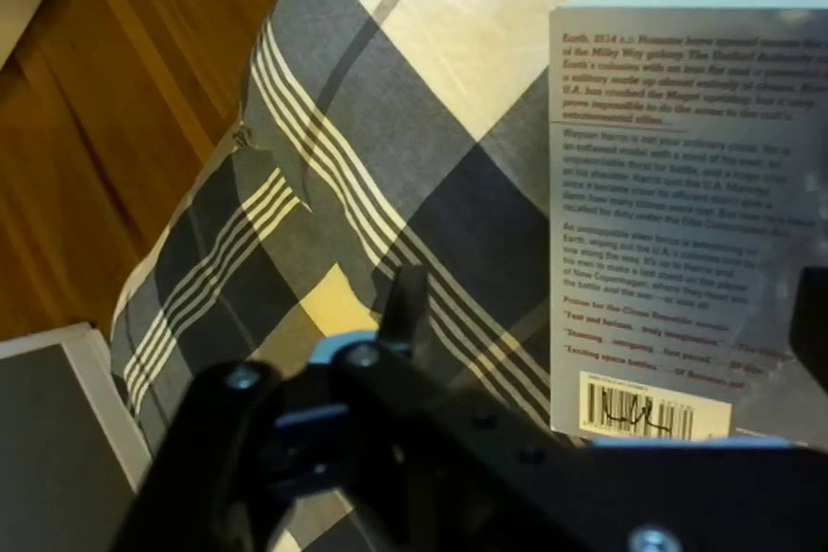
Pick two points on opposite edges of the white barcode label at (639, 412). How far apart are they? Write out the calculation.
Actual size ≈ 5.7 cm
Opposite edges: (580, 400), (728, 431)
Apparent size = √((728 - 580)² + (431 - 400)²) = 151 px
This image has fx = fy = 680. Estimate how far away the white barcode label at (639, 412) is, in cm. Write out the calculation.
Depth = focal length × actual size / apparent size = 680 × 5.7 / 151 = 25.7 cm
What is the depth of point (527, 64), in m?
0.272
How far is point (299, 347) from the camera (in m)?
0.551
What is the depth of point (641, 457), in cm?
9.4
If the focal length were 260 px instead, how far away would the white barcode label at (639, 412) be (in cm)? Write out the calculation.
Depth = focal length × actual size / apparent size = 260 × 5.7 / 151 = 9.8 cm
